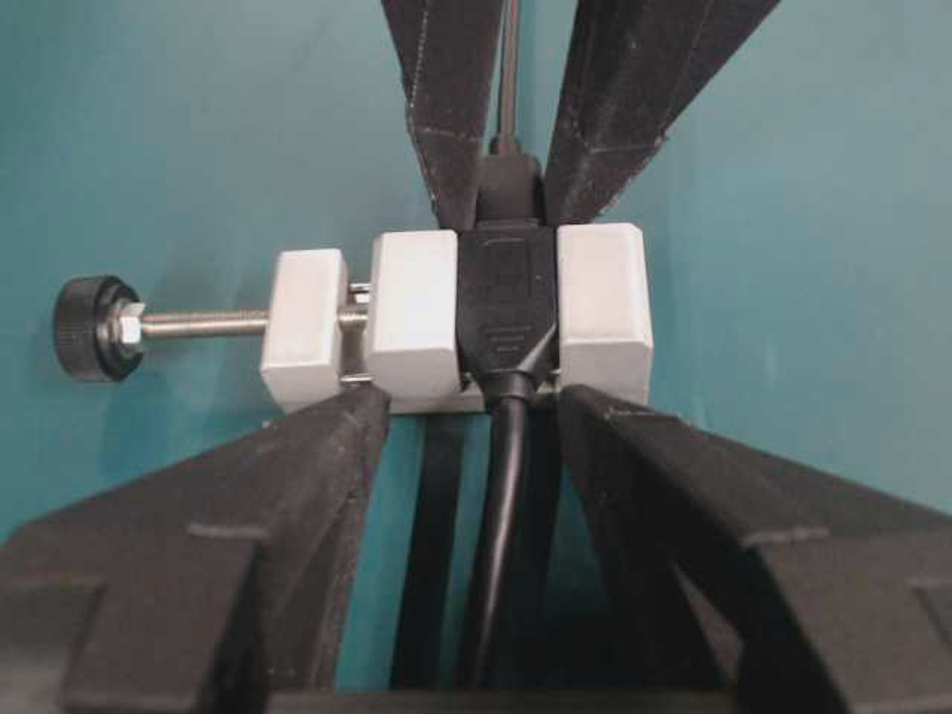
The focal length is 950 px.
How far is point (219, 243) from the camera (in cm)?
19.9
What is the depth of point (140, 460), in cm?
17.4
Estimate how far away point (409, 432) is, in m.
0.171
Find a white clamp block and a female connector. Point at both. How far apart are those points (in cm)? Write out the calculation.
White clamp block: pixel (603, 314), depth ~ 14.8 cm
Female connector: pixel (506, 304), depth ~ 15.3 cm
Difference across the image ~ 1.5 cm
Depth difference = 15.3 - 14.8 = 0.5 cm
Total distance = sqrt(difference across the image**2 + depth difference**2) = sqrt(1.5**2 + 0.5**2) = 1.6 cm
